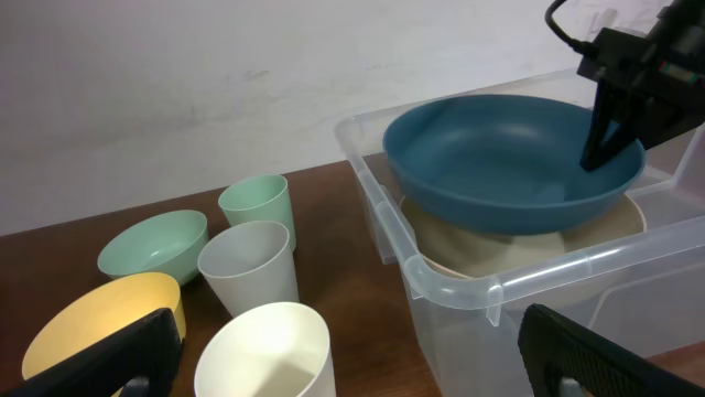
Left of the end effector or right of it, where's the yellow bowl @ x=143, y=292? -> Left, I think.
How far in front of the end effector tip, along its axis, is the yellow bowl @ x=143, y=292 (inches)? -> About 7.7 inches, forward only.
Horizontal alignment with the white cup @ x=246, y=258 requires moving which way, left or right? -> Left.
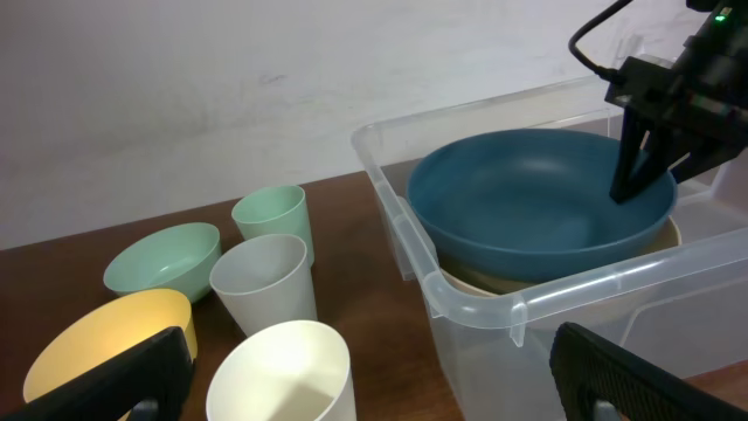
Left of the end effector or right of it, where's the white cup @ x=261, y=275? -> Left, I think.
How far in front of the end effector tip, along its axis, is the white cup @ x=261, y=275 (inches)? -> About 8.0 inches, forward only.
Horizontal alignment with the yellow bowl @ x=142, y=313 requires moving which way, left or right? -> Left.
